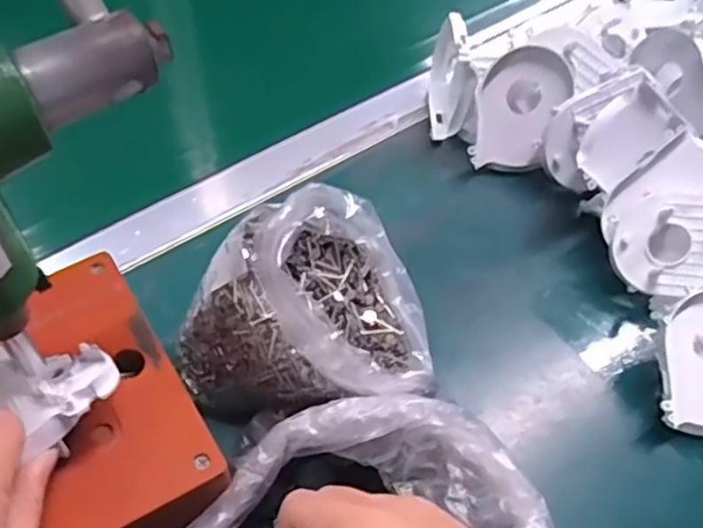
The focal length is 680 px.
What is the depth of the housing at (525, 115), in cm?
48.9
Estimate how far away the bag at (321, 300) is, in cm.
37.4
